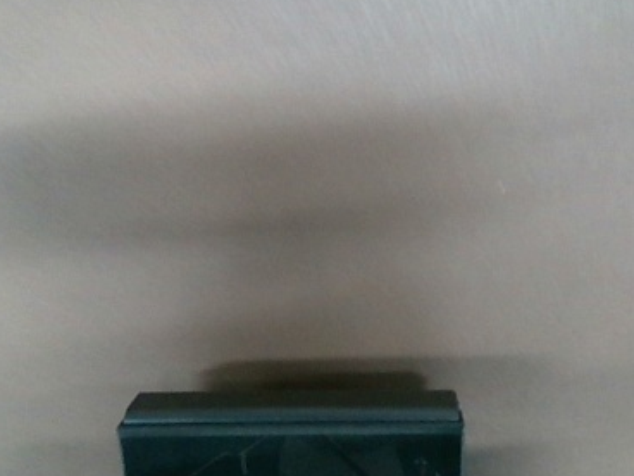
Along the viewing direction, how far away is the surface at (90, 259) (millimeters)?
about 157 millimeters
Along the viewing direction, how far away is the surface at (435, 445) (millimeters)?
about 131 millimeters
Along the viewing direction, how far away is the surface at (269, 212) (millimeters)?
about 152 millimeters
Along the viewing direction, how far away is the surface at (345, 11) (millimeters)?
about 141 millimeters
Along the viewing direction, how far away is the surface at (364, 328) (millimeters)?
about 157 millimeters
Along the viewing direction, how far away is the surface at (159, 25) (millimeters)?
about 143 millimeters
